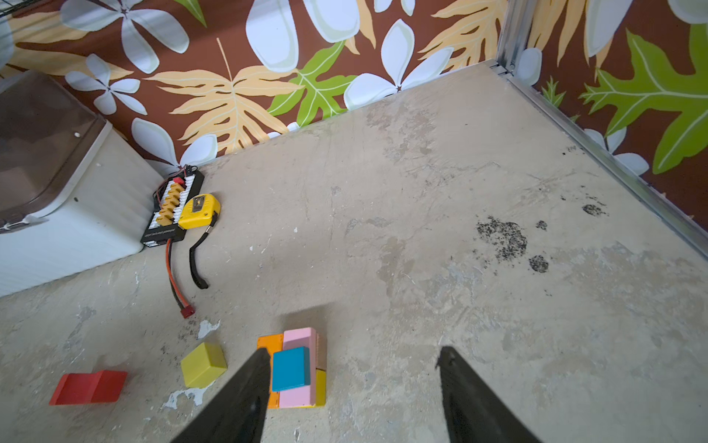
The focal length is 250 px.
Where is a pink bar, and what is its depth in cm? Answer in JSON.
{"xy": [298, 397], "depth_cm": 22.0}
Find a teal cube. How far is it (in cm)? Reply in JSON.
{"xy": [291, 362], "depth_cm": 22.1}
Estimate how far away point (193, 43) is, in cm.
39.6
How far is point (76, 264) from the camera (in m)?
0.402
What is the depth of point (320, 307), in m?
0.303
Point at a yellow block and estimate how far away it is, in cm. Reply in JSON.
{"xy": [205, 362], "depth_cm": 26.9}
